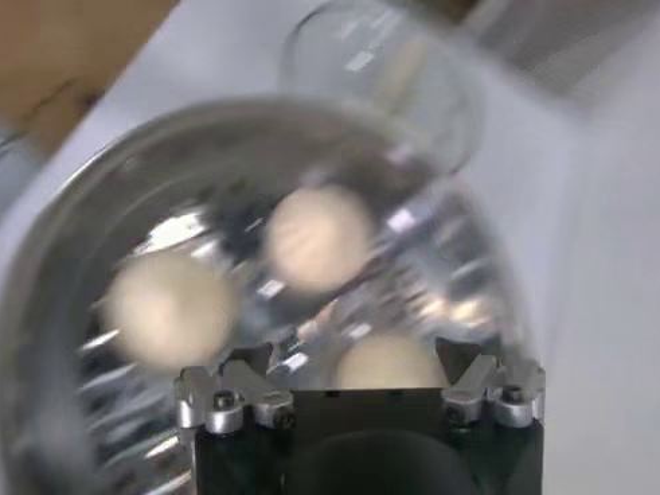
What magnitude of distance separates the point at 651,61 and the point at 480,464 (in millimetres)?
729

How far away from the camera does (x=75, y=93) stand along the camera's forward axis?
1262 mm

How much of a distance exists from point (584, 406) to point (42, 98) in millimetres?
1412

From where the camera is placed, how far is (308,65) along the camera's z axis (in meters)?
0.597

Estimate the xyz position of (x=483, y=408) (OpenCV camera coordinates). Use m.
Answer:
(0.055, 0.058, 0.157)

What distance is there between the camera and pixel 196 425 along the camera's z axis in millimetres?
155

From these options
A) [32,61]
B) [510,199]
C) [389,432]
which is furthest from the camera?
[32,61]

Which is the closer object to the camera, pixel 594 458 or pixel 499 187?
pixel 594 458

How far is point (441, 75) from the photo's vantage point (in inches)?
26.27

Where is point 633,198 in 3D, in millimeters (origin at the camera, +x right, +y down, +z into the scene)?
(370, -60, 527)

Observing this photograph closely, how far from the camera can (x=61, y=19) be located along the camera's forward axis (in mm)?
1324

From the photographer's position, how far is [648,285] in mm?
444

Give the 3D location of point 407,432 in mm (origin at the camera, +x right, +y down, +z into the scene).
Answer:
(25, 59, 141)

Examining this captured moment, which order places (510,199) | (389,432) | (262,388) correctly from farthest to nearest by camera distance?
(510,199), (262,388), (389,432)

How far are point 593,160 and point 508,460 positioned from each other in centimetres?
63.8

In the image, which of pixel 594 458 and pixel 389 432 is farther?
pixel 594 458

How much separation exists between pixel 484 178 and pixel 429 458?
0.558 metres

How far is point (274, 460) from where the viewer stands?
0.440ft

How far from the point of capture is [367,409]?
0.159 metres

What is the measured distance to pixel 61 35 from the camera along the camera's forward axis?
130.7 cm

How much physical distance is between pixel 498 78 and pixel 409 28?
0.169 m

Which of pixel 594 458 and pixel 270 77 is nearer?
pixel 594 458

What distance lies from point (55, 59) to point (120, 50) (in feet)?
0.575
